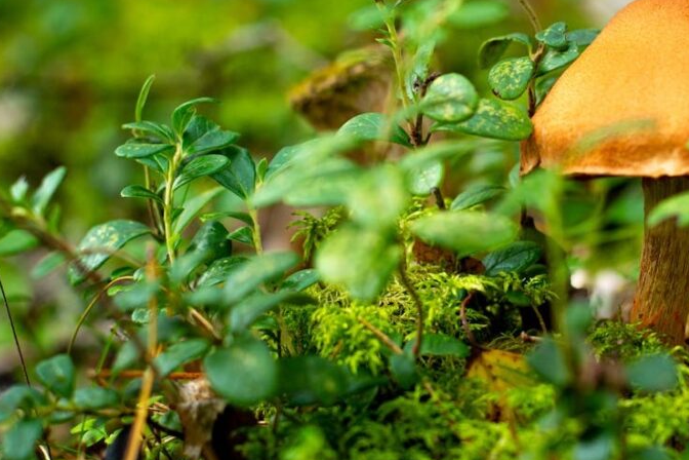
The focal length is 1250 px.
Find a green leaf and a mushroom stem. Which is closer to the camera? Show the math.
Green leaf: at (464, 230), depth ~ 19.5 cm
Mushroom stem: at (665, 262), depth ~ 25.6 cm
Depths: 19.5 < 25.6
Closer: green leaf
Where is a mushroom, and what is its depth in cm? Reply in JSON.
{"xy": [657, 120], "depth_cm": 22.0}
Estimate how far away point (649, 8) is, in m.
0.24
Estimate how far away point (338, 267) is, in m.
0.18
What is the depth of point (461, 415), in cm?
22.2
